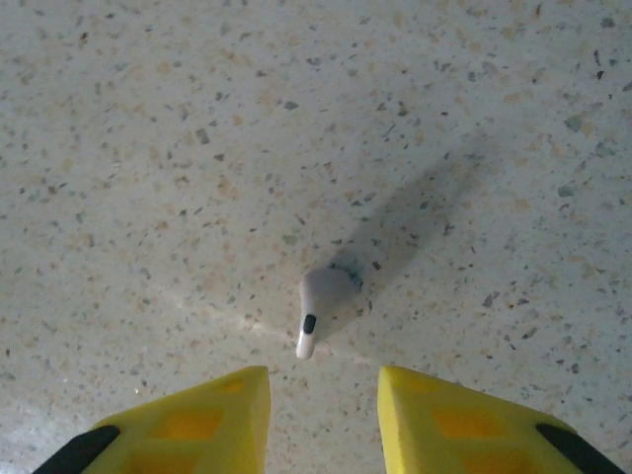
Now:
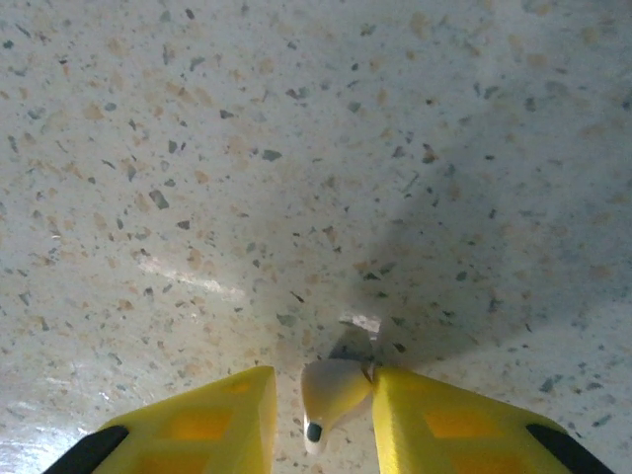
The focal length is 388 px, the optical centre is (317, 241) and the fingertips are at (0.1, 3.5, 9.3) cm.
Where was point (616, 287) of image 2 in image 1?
[534, 217]
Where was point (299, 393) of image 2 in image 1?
[294, 306]
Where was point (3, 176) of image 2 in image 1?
[85, 113]
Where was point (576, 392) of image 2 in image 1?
[509, 307]
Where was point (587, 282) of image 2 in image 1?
[513, 214]
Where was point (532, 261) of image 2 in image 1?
[475, 194]
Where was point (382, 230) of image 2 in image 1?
[367, 166]
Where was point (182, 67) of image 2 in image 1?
[233, 39]
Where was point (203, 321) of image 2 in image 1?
[223, 240]
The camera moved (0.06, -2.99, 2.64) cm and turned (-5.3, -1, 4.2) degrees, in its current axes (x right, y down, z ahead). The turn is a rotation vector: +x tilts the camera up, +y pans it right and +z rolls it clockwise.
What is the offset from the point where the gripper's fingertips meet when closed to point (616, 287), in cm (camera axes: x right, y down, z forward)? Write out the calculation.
In image 1: (534, 217)
Lens distortion: small
Corrected for the turn = (534, 217) rotated by (5.3, 1, -4.2) degrees = (542, 164)
Parallax in y = 164 − 287 = -123 px
Pixels from centre = 164 − 241 = -77 px
Depth = (focal length × move down − pixels from centre × move ahead) ÷ parallax = (388 × (-2.99) − (-77) × 2.64) ÷ (-123) = (-1160.12 − (-203.28)) ÷ (-123) = -956.84 ÷ (-123) = 7.8 cm
Right of the camera = (x − centre x) × depth ÷ focal length = (616 − 317) × 7.8 ÷ 388 = 6.0 cm
Down from the camera = (y − centre y) × depth ÷ focal length = (287 − 241) × 7.8 ÷ 388 = 0.9 cm
Offset = (right, down, depth) − fingertips = (6.0, 0.9, 7.8) − (0.1, 3.5, 9.3) = (5.9, -2.6, -1.5) cm
Would the fingertips close on that exact spot? no
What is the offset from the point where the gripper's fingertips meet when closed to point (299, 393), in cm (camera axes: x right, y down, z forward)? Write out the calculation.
In image 1: (294, 306)
Lens distortion: small
Corrected for the turn = (294, 306) rotated by (5.3, 1, -4.2) degrees = (304, 271)
Parallax in y = 271 − 393 = -122 px
Pixels from centre = 271 − 241 = 30 px
Depth = (focal length × move down − pixels from centre × move ahead) ÷ parallax = (388 × (-2.99) − 30 × 2.64) ÷ (-122) = (-1160.12 − 79.2) ÷ (-122) = -1239.32 ÷ (-122) = 10.2 cm
Right of the camera = (x − centre x) × depth ÷ focal length = (299 − 317) × 10.2 ÷ 388 = -0.5 cm
Down from the camera = (y − centre y) × depth ÷ focal length = (393 − 241) × 10.2 ÷ 388 = 4.0 cm
Offset = (right, down, depth) − fingertips = (-0.5, 4.0, 10.2) − (0.1, 3.5, 9.3) = (-0.6, 0.5, 0.9) cm
Would the fingertips close on that exact spot? maybe
